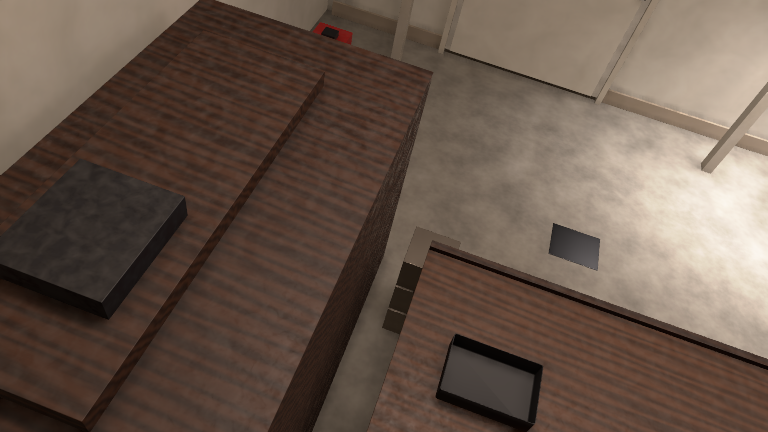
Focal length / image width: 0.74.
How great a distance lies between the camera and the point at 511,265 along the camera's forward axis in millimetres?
3820

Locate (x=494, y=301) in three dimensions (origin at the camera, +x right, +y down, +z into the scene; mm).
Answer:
(502, 388, 2588)

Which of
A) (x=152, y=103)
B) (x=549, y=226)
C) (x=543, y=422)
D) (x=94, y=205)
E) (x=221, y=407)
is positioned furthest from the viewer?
(x=549, y=226)

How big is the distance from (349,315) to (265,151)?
1019 millimetres

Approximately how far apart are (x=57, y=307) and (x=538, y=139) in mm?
3956

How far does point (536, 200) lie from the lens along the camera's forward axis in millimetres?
4255

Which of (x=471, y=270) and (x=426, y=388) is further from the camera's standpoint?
(x=471, y=270)

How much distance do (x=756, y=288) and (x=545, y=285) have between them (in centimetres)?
235.1

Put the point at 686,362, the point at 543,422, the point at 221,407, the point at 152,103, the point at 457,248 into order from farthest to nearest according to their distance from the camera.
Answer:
the point at 457,248 → the point at 686,362 → the point at 543,422 → the point at 152,103 → the point at 221,407

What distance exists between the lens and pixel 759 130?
5.001 metres

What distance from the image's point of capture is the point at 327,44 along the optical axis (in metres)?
2.606

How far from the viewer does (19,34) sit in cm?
205.1

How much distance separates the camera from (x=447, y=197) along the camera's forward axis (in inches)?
162.51

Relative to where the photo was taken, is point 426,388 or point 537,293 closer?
point 426,388

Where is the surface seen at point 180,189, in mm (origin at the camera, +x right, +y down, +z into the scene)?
(-654, -85, 1831)

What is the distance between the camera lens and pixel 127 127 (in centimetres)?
196.7

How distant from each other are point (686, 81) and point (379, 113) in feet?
12.196

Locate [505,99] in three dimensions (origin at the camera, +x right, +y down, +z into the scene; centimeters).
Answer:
(106.6, -102.2, 499.9)

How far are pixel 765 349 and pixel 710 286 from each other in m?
0.507

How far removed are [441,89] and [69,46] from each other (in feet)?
10.496

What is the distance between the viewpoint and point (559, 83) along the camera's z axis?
5.138m

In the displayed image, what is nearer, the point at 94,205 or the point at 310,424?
the point at 94,205

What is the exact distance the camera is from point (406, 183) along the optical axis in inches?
163.46
